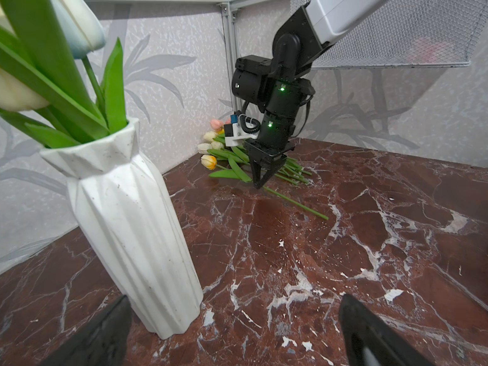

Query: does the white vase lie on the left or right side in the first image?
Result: left
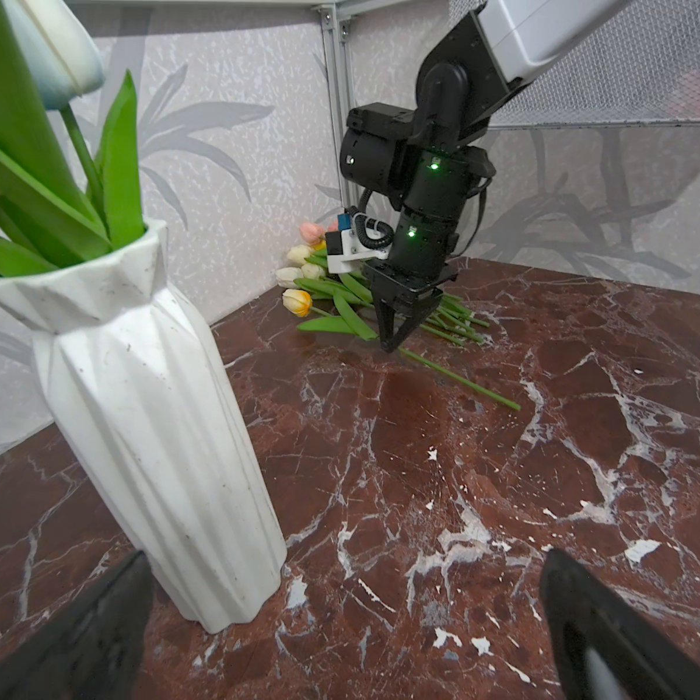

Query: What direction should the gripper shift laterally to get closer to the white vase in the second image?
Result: left
